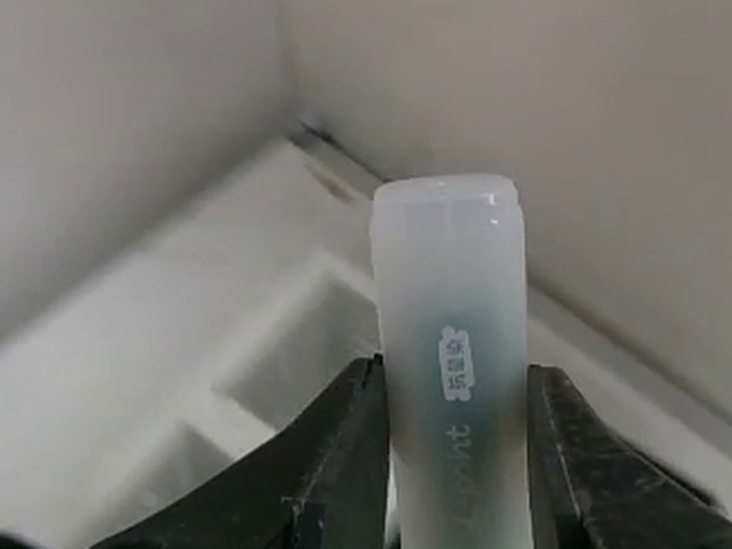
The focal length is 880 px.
Question: Not the pixel distance, the real one: how far is the spot at column 557, row 160 from the spot at column 86, row 246? Say it as you would aloud.
Answer: Thirty-one centimetres.

Question: Tell me how far it is between the spot at column 161, row 367 and the spot at column 447, row 307. Say it as you would aloud.
Answer: Forty-one centimetres.

Question: Pick the farther one: the spot at column 447, row 307 or the spot at column 161, row 367.
Answer: The spot at column 161, row 367.

Question: Can you tell how far the spot at column 136, row 273 is from the camera? Say it as you would aloud.
Answer: Fifty-seven centimetres.

Question: Any idea how far the spot at column 627, row 464 is from the spot at column 661, row 244? Say it as you would aloud.
Answer: Forty-one centimetres.

